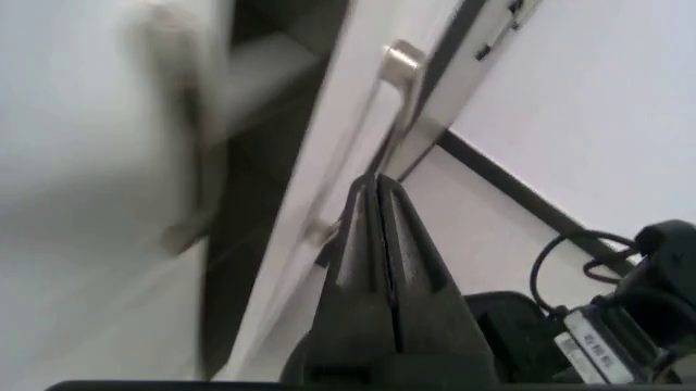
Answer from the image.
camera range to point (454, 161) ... 119.4 cm
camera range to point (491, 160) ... 114.4 cm
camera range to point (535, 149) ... 113.7 cm
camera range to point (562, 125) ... 112.5 cm
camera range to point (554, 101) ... 112.0 cm
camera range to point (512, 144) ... 111.5 cm
